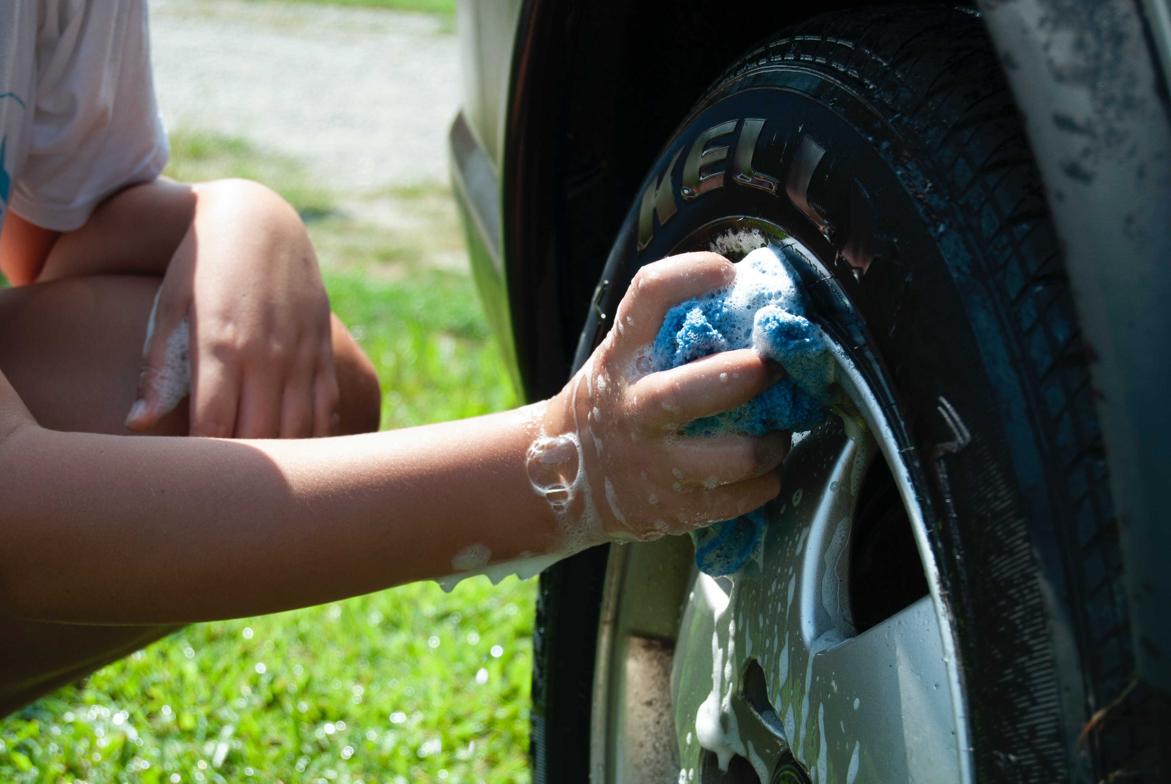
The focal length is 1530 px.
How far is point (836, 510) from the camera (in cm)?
68.8
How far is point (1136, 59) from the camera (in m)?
0.519
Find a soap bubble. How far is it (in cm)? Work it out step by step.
Pixel: (554, 469)
Edges: (552, 438), (558, 511)
Apparent size = sqrt((558 - 552)**2 + (511 - 438)**2) = 73 px
Physical size ~ 3.4 cm
Distance from the camera = focal length * physical size / apparent size = 1530 * 3.4 / 73 = 71.3 cm
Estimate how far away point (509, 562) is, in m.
0.738
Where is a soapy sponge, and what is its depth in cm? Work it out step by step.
Pixel: (771, 409)
Edges: (733, 571), (764, 247)
Apparent size = sqrt((764 - 733)**2 + (571 - 247)**2) = 325 px
Physical size ~ 14.1 cm
Distance from the camera = focal length * physical size / apparent size = 1530 * 14.1 / 325 = 66.4 cm
